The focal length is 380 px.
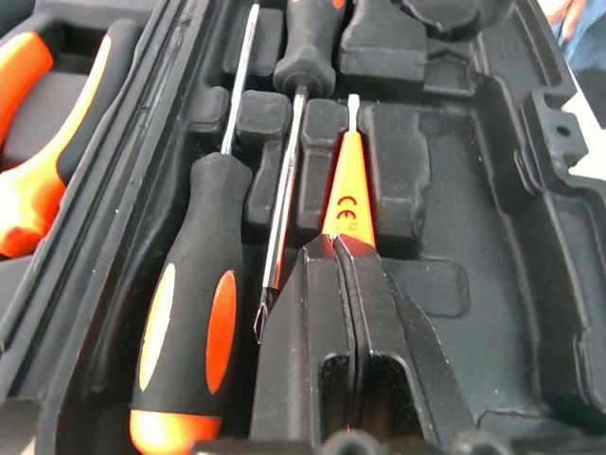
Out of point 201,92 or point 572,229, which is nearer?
point 572,229

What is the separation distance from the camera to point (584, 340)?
95mm

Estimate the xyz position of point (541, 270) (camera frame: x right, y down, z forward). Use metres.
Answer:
(0.074, 0.013, 0.115)

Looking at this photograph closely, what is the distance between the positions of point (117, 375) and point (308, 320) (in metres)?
0.052

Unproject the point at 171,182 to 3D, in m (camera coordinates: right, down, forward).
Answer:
(-0.040, -0.014, 0.114)

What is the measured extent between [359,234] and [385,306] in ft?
0.164

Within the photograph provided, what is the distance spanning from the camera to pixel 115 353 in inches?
3.56

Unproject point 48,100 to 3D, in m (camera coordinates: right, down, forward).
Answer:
(-0.092, -0.047, 0.134)

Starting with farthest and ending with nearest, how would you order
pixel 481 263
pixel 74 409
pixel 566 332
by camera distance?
pixel 481 263 → pixel 566 332 → pixel 74 409

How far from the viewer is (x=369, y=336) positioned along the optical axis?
63 millimetres

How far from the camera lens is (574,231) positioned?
10.9 centimetres

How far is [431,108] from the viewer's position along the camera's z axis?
15.6 cm

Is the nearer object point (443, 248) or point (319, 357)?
point (319, 357)

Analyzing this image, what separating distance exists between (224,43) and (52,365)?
133 mm

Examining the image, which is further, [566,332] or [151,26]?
[151,26]

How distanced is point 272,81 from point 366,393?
127 mm

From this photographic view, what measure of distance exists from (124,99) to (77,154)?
24mm

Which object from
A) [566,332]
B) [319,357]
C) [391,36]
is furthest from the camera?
[391,36]

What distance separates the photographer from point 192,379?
0.083 m

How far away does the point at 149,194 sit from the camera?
0.109m

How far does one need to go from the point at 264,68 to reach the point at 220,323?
107 millimetres

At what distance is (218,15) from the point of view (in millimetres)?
157

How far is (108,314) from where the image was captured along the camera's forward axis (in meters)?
0.092
